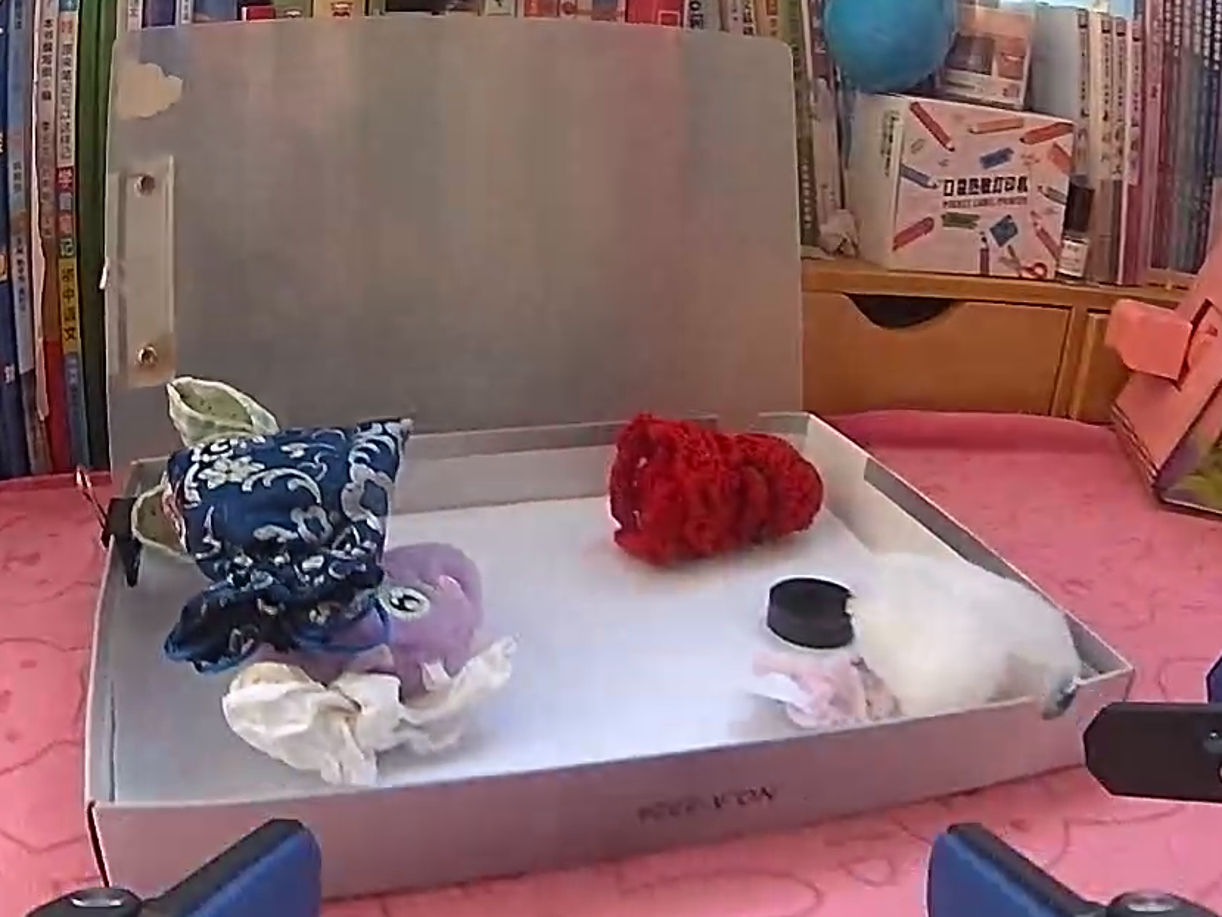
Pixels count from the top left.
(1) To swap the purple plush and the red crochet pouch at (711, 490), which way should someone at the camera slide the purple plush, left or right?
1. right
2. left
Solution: 1. right
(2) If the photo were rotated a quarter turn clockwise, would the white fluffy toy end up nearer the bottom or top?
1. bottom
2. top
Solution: 1. bottom
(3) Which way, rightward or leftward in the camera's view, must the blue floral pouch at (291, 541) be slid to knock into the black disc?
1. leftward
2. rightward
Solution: 2. rightward
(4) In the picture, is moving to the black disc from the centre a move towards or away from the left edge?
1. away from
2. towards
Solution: 1. away from
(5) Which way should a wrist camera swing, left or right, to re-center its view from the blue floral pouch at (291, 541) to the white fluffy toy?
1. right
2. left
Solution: 1. right
